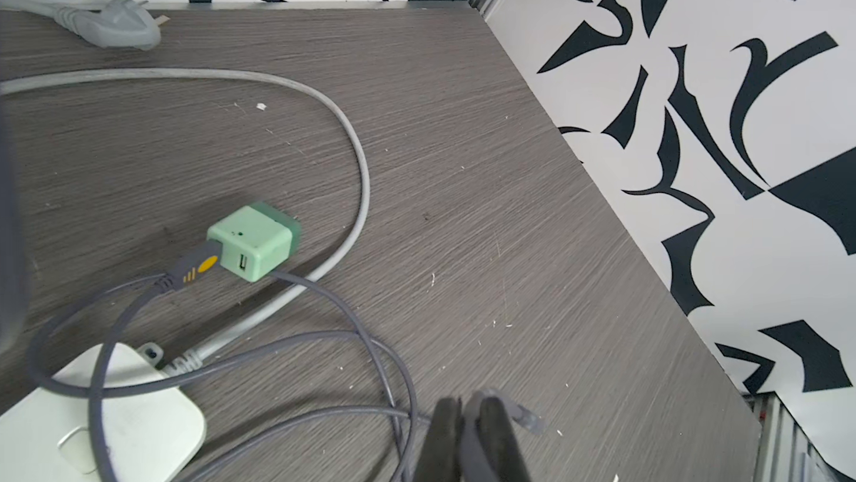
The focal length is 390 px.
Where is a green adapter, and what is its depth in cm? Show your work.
Pixel: (258, 232)
Edge pixels: (238, 209), (275, 268)
Apparent size = √((275 − 238)² + (268 − 209)²) = 70 px
Physical size ≈ 4.4 cm
Distance = focal length × physical size / apparent size = 390 × 4.4 / 70 = 24.5 cm
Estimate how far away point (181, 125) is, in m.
0.307
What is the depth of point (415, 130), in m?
0.449
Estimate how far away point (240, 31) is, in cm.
37.8
